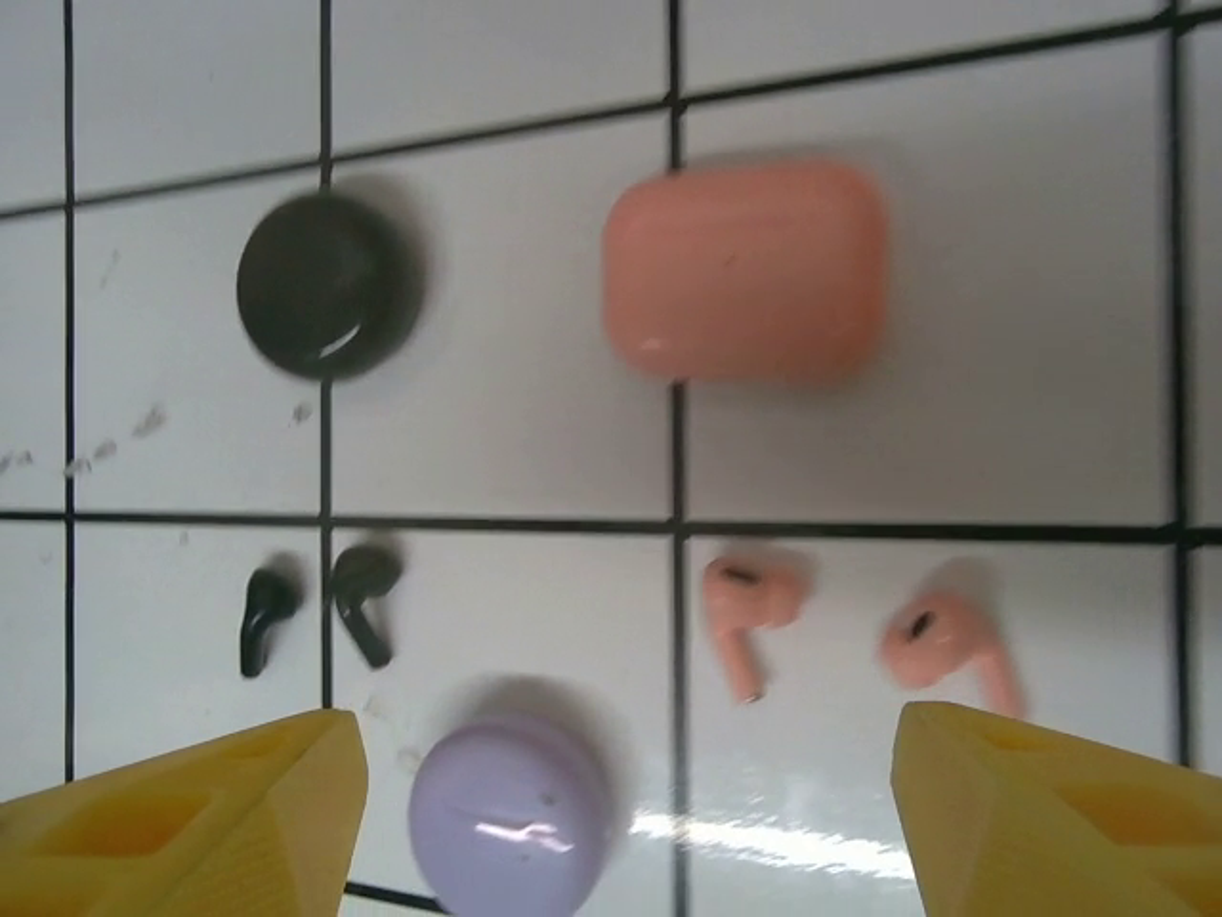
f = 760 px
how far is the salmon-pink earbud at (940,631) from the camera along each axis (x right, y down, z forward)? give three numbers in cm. [6.6, 3.3, 15.0]
